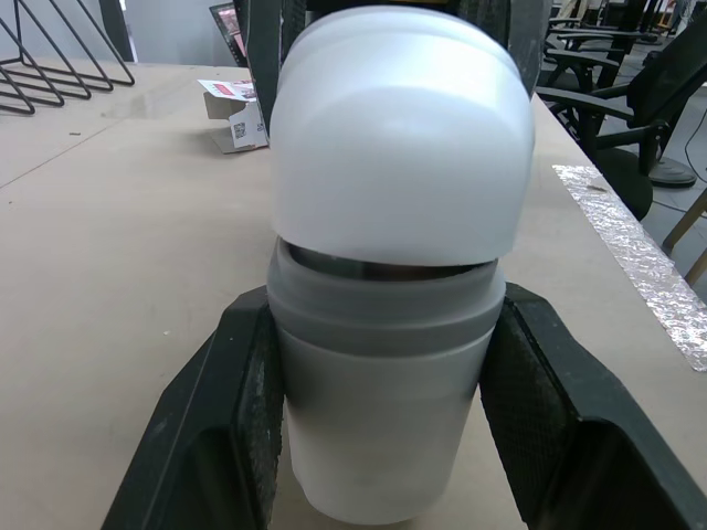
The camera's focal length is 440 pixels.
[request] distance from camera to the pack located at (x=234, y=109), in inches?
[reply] 11.8 inches
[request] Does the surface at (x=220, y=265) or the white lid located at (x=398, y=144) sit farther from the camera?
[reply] the surface at (x=220, y=265)
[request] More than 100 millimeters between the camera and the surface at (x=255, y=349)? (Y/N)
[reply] N
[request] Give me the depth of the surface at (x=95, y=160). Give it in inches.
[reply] 11.8 inches
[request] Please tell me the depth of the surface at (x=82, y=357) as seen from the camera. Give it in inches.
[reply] 6.1 inches
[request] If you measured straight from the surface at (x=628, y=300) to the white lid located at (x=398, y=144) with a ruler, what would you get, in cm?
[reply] 17.9 centimeters
